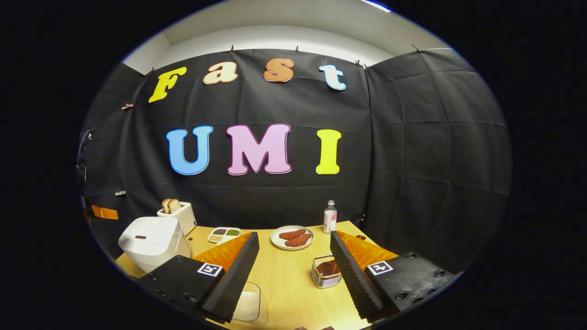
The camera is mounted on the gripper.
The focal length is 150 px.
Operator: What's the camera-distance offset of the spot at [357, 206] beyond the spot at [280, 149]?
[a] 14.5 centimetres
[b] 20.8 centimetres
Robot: [b]
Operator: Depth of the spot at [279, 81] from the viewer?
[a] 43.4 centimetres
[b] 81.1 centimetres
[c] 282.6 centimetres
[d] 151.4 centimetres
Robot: [b]
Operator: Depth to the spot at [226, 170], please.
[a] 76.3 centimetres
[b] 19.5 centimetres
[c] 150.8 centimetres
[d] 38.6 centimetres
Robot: [a]
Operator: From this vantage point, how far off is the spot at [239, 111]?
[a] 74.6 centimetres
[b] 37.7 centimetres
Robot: [a]
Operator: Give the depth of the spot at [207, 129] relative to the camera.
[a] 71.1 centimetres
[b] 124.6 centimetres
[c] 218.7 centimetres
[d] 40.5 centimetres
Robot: [a]
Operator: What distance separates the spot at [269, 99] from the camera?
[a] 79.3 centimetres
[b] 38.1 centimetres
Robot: [a]
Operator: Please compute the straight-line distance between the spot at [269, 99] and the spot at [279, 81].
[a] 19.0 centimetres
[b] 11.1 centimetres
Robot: [a]
